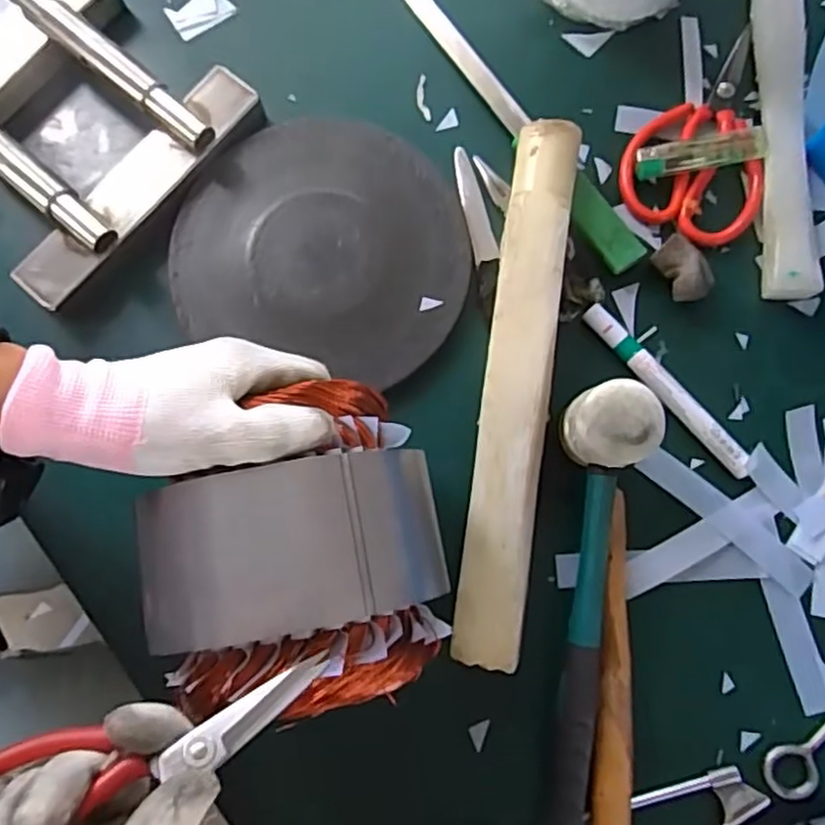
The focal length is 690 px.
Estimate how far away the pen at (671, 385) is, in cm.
44.0
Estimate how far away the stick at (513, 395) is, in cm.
42.8
